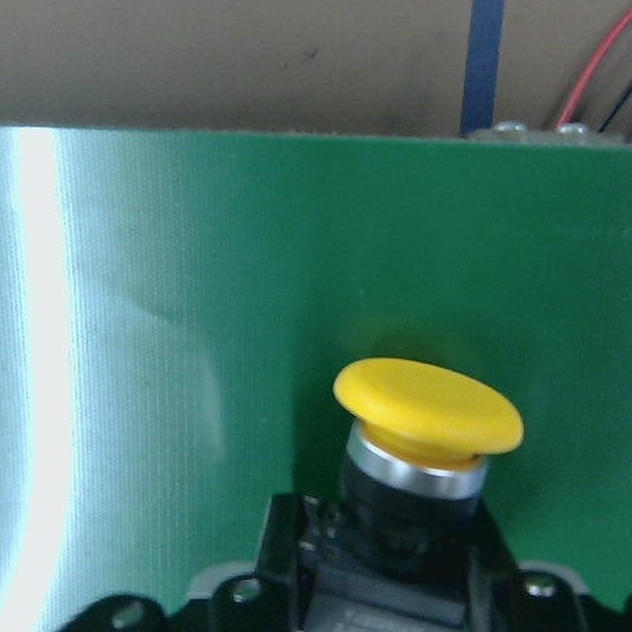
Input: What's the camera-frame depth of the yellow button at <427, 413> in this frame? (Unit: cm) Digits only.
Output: 13.2
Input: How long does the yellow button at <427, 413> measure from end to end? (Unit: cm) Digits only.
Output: 4.1
